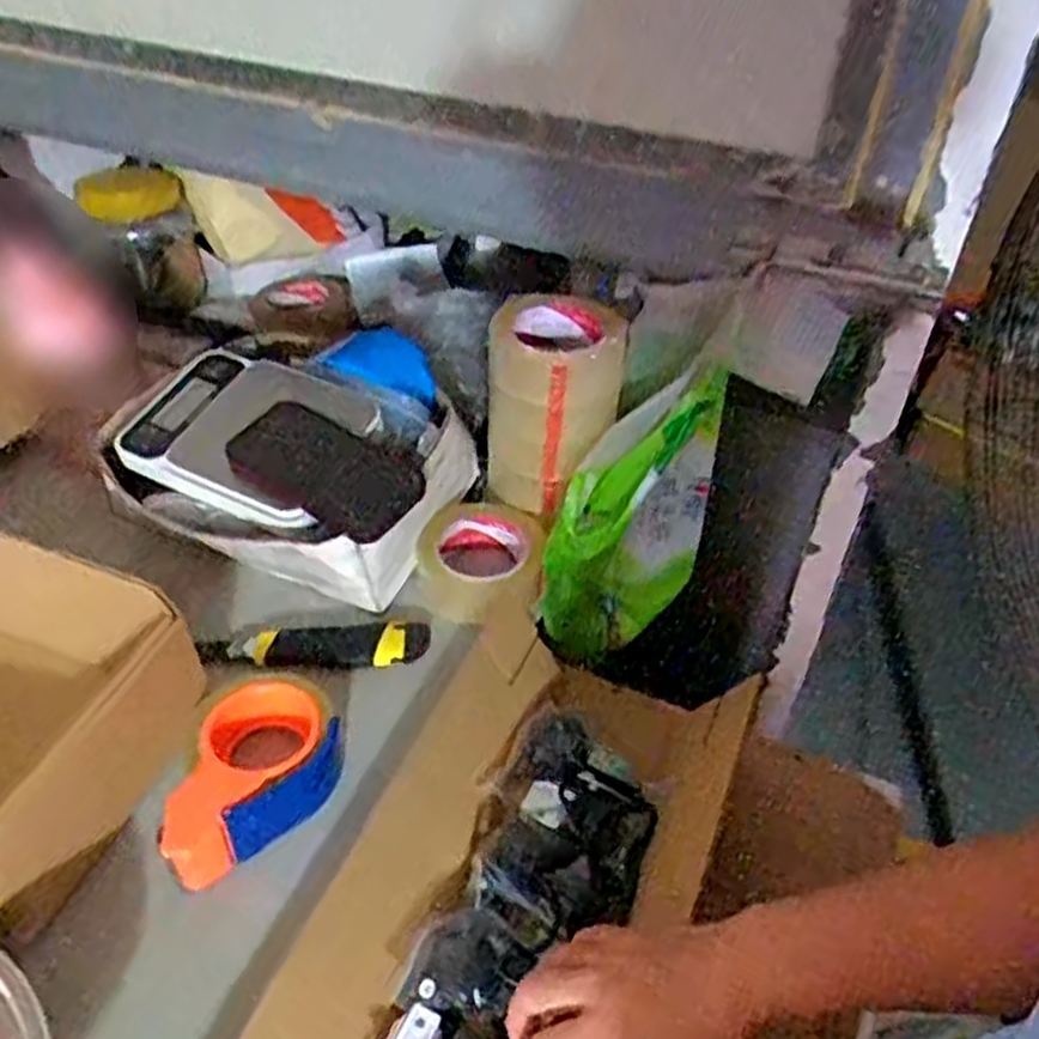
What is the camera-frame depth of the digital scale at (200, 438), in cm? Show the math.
Opposite edges: (113, 443), (379, 408)
Physical size across the view ~ 24.2 cm
Size in pixels = sqrt((379 - 113)**2 + (443 - 408)**2) = 268 px
Focal length ~ 910 px
Distance from the camera = focal length * physical size / size in pixels = 910 * 24.2 / 268 = 82.2 cm
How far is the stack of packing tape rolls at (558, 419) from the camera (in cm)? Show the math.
Opposite edges: (558, 294), (537, 517)
Physical size across the view ~ 20.3 cm
Size in pixels = sqrt((558 - 537)**2 + (517 - 294)**2) = 224 px
Distance from the camera = focal length * physical size / size in pixels = 910 * 20.3 / 224 = 82.5 cm
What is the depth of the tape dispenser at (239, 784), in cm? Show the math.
Opposite edges: (158, 844), (338, 717)
Physical size across the view ~ 15.4 cm
Size in pixels = sqrt((338 - 158)**2 + (844 - 717)**2) = 220 px
Distance from the camera = focal length * physical size / size in pixels = 910 * 15.4 / 220 = 63.7 cm
